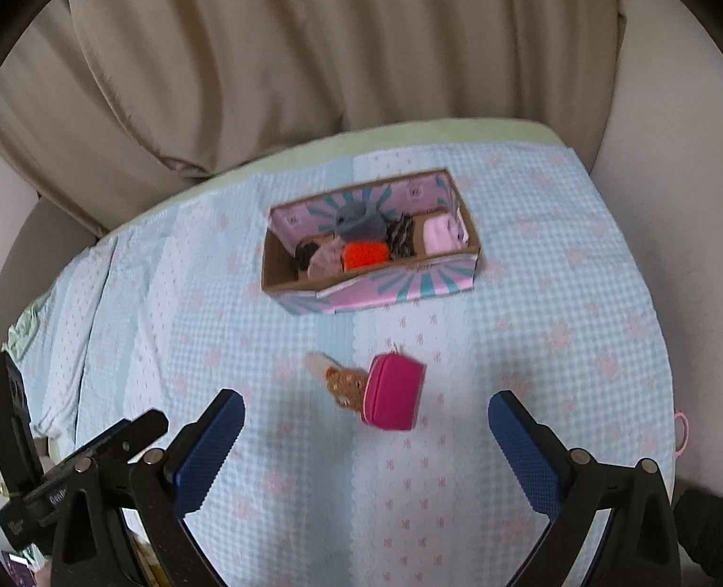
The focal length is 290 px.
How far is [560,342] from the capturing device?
1.160ft

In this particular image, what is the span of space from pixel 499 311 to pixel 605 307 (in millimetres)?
198

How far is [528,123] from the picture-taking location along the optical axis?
0.601 meters

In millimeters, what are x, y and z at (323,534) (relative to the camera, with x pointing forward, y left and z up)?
(306, 55, -339)

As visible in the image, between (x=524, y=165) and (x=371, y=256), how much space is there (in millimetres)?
414

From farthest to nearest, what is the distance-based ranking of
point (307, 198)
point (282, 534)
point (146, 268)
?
point (146, 268), point (307, 198), point (282, 534)

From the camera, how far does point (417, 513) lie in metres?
0.299

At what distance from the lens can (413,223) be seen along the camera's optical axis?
50.0 cm

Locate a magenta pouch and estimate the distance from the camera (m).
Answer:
(392, 391), 0.348 m

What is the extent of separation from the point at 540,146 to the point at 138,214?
4.510 ft

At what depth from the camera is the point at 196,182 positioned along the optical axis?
80.8 cm

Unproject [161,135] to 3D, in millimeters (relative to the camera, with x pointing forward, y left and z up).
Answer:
(600, 573, 466)

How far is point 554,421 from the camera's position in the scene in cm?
30.7

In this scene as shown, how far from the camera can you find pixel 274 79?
56.4 cm

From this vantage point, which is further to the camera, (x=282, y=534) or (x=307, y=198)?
(x=307, y=198)

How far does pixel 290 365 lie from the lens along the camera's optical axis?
0.449 metres

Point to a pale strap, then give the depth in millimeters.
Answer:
[319, 364], 424 millimeters

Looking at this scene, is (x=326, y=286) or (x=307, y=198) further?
(x=307, y=198)

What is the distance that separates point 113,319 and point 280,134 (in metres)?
0.738
